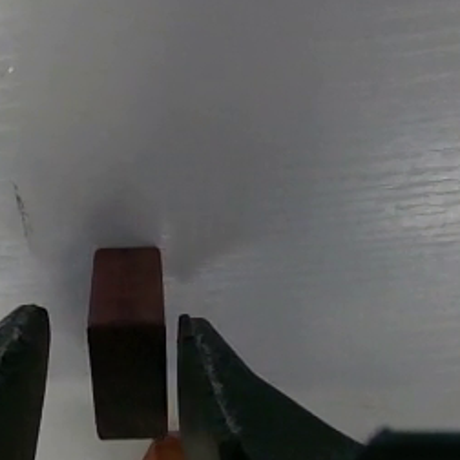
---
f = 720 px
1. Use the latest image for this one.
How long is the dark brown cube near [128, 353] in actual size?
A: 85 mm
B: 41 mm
B
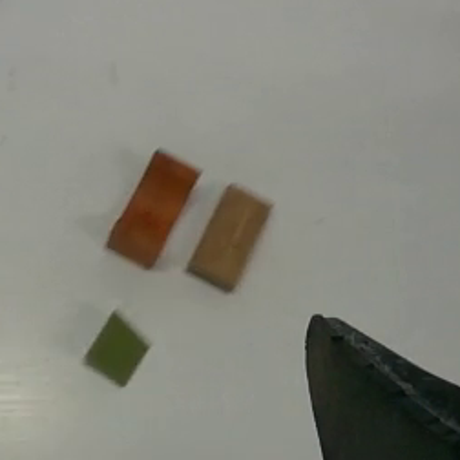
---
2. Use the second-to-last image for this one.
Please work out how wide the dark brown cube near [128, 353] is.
15 mm
